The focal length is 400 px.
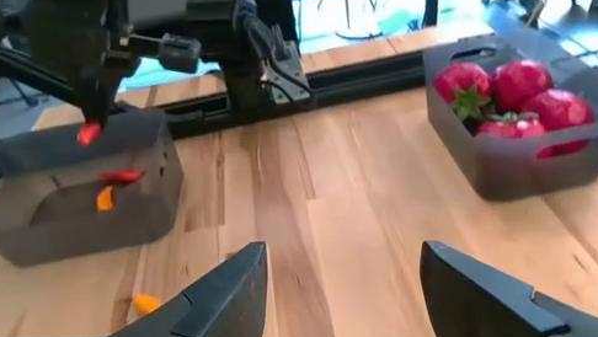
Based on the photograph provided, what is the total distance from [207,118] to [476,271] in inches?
19.98

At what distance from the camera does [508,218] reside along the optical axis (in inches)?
14.21

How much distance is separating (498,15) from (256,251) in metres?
2.96

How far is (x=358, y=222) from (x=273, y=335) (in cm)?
13.6

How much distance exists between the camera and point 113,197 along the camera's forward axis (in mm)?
477

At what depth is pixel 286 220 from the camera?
40.7 centimetres

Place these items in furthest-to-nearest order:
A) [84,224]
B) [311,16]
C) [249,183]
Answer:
[311,16] → [249,183] → [84,224]

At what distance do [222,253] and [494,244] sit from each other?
251 millimetres

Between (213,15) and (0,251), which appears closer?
(0,251)

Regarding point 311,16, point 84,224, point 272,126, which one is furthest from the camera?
point 311,16

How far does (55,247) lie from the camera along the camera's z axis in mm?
402

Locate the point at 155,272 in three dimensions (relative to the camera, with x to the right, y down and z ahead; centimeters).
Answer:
(-13.8, 10.0, 38.4)

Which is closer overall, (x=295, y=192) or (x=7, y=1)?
(x=7, y=1)

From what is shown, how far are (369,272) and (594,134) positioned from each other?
0.732 feet

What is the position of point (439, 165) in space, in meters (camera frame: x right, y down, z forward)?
(0.154, -0.003, 0.431)

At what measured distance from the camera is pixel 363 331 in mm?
302

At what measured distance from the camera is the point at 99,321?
0.35m

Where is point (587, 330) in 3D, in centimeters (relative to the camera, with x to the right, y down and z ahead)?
(4.5, 2.5, 5.8)

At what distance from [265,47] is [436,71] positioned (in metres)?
0.21

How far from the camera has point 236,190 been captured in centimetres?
45.8

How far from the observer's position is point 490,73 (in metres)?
0.46

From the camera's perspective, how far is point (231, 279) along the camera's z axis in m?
0.08

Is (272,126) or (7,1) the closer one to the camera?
(7,1)
